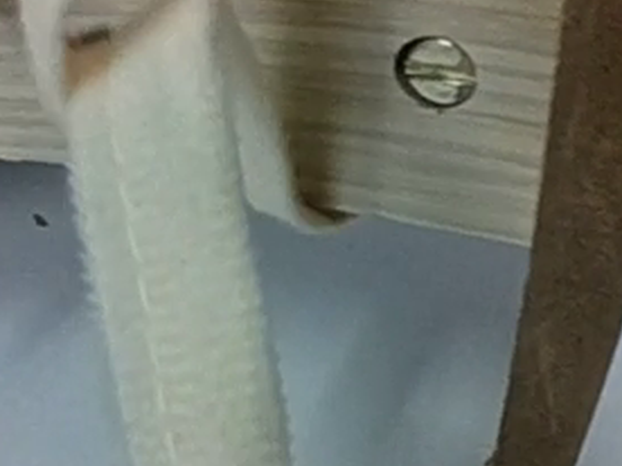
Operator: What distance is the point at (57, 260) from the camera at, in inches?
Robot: Roughly 8.7 in from the viewpoint.
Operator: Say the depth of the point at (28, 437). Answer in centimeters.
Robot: Maybe 17.4 cm.
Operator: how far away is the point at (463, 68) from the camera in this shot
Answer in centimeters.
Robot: It's 8.6 cm away.
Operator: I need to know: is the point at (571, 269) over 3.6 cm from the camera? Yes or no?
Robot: yes
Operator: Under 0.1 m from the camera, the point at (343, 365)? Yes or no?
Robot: no
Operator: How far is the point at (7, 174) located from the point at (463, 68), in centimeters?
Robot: Looks like 21.0 cm.
